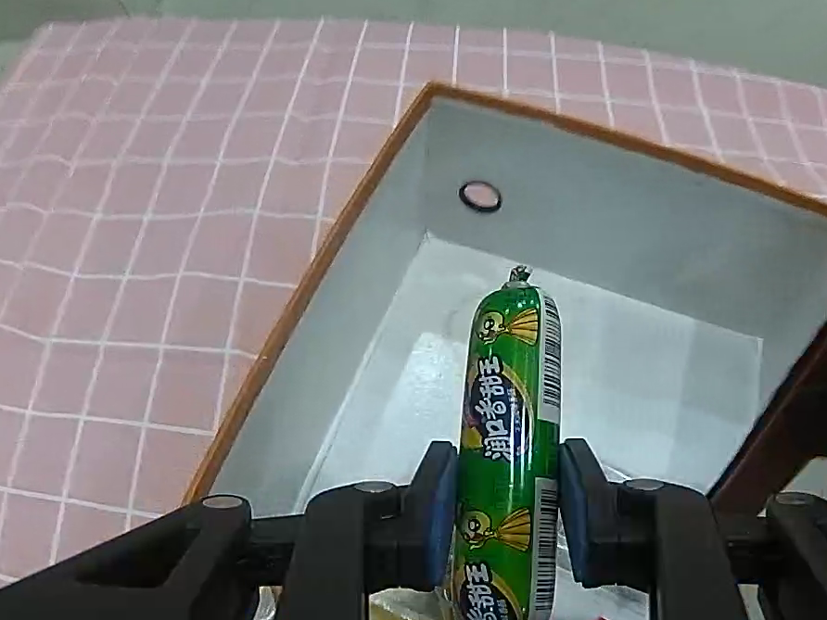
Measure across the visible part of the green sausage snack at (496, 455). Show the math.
True size: about 2.1 cm
Edges: (458, 452), (557, 460)
Size in pixels = sqrt((557 - 458)^2 + (460 - 452)^2) = 99 px
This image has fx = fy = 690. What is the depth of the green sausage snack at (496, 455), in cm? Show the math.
Distance = focal length * true size / size in pixels = 690 * 2.1 / 99 = 14.6 cm
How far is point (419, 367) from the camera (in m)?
0.355
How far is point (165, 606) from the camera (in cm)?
6.4
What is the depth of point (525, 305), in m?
0.155
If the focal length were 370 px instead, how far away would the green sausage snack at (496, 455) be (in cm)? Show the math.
Distance = focal length * true size / size in pixels = 370 * 2.1 / 99 = 7.8 cm
